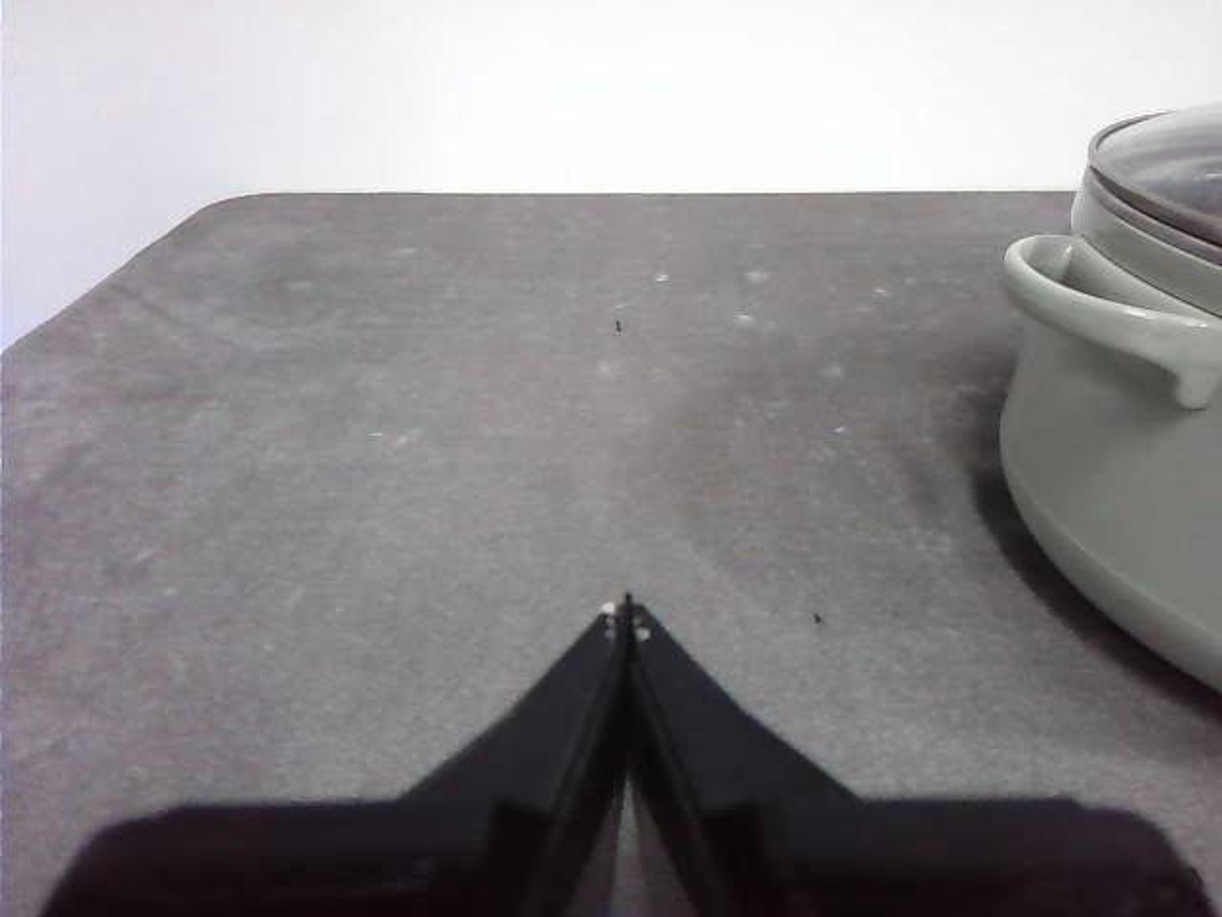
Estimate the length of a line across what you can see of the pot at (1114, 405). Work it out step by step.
Physical size ≈ 17.7 cm
Edges: (1111, 127), (1111, 616)
Size in pixels = 616 − 127 = 489 px
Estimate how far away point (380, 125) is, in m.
0.735
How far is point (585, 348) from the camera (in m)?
0.495
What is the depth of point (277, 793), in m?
0.247
